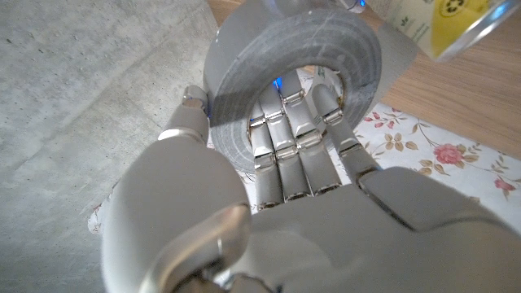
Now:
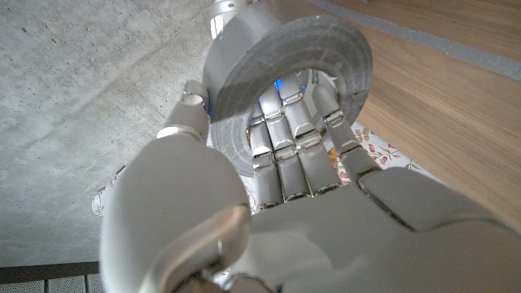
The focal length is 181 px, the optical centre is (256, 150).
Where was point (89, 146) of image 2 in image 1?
[82, 162]
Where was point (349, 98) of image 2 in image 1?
moved
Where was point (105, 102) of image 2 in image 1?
[97, 114]
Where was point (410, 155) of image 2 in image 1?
[418, 114]
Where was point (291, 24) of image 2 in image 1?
moved
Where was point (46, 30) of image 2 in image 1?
[32, 40]
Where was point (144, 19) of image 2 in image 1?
[132, 25]
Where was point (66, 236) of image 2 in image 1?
[61, 267]
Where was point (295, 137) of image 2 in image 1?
moved
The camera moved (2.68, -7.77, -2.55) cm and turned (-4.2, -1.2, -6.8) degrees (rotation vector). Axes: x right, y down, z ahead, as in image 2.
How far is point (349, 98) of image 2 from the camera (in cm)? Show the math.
In image 1: it moved, so can't triangulate
Depth ≈ 12.5 cm
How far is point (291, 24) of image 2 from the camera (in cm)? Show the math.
In image 1: it moved, so can't triangulate
Depth ≈ 8.3 cm
